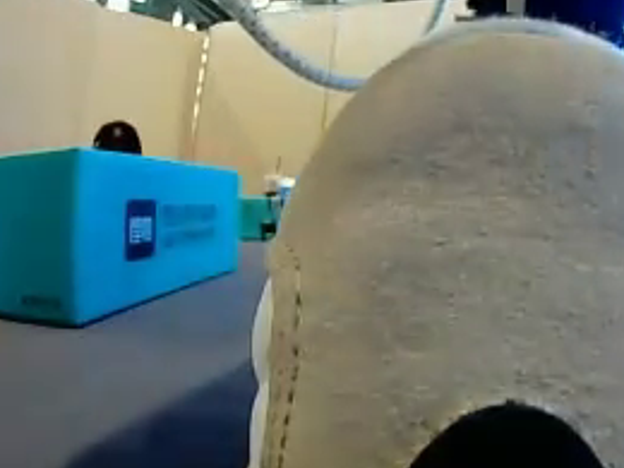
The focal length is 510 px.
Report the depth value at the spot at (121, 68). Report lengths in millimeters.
Its depth is about 2470 mm.

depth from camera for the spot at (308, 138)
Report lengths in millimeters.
The depth is 2541 mm.

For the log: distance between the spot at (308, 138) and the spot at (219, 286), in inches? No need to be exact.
Approximately 80 in.

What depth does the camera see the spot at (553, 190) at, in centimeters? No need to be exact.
Its depth is about 5 cm.

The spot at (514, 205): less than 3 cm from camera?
No.

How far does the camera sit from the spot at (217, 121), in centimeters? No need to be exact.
279 cm.

